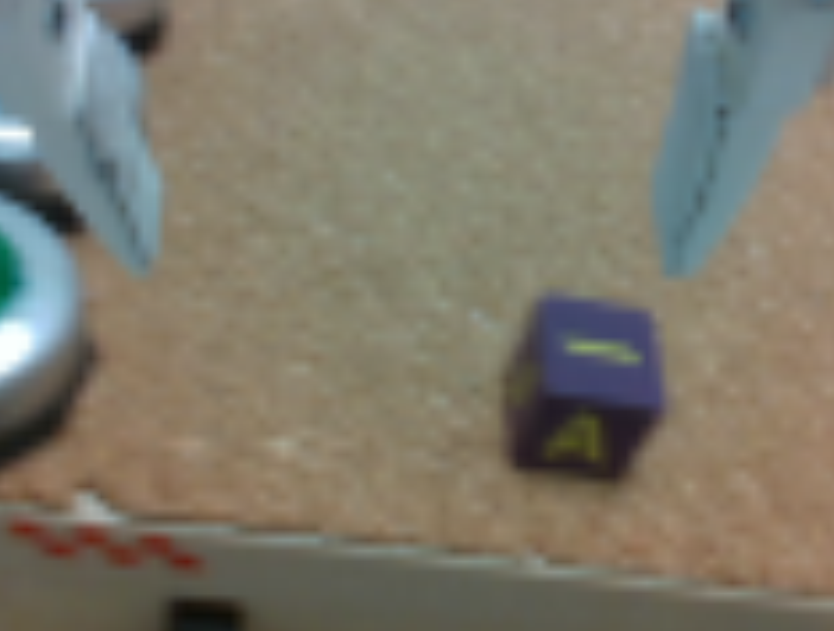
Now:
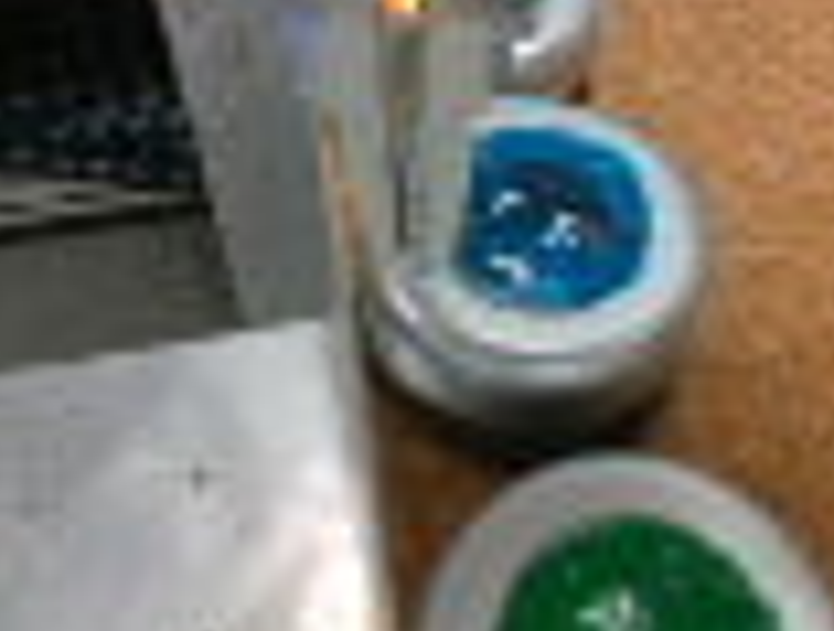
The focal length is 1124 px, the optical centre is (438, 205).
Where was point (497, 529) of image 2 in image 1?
out of view
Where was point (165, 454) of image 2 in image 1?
out of view
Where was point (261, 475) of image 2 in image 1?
out of view
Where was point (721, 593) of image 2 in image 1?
[5, 261]
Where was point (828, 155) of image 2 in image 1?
[313, 142]
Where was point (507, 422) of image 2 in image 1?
out of view
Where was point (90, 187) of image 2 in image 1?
out of view
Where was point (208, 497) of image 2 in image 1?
out of view
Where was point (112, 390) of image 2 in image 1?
out of view
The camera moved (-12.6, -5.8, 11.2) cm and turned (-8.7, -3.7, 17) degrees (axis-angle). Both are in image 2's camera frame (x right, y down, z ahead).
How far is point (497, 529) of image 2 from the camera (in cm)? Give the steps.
In image 1: out of view, so can't triangulate
Estimated depth ≈ 18.4 cm
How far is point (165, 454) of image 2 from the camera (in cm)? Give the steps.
In image 1: out of view, so can't triangulate
Estimated depth ≈ 69.3 cm
